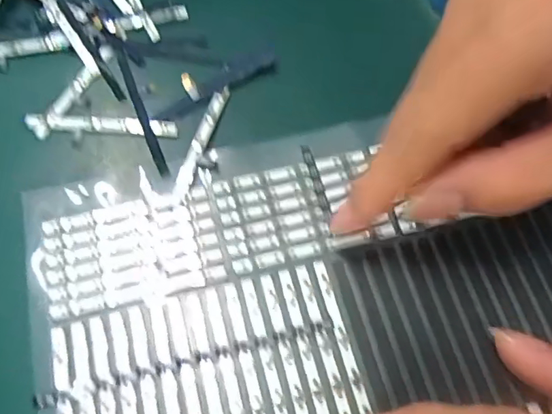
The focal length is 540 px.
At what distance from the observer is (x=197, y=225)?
19.7cm

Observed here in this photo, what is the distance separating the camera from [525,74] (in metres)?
0.139

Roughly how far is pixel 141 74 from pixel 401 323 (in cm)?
14.6

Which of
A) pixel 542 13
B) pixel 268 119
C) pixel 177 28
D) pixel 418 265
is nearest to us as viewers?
pixel 542 13

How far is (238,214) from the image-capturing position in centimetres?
19.9

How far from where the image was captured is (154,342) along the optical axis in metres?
0.179

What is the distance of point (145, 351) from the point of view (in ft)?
0.582

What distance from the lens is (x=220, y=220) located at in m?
0.197

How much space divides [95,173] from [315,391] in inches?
4.54

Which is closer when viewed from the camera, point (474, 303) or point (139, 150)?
point (474, 303)

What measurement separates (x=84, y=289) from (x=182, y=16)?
0.129 metres

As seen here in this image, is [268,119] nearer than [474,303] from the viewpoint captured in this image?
No

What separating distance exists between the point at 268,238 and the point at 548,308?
101 mm

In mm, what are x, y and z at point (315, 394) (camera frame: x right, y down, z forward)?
(13, 61, 173)

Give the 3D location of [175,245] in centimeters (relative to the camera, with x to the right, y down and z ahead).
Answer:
(-3.6, 1.4, 19.4)

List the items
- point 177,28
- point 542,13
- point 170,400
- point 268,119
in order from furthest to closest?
point 177,28 → point 268,119 → point 170,400 → point 542,13

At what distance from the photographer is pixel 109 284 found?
188 millimetres

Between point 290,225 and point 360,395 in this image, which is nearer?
point 360,395

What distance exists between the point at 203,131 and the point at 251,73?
34 mm

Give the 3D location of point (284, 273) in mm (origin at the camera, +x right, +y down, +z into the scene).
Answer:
(3, 23, 189)

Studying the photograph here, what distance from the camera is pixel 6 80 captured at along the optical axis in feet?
0.756

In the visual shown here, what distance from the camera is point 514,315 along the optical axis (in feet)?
0.613

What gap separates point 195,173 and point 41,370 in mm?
85
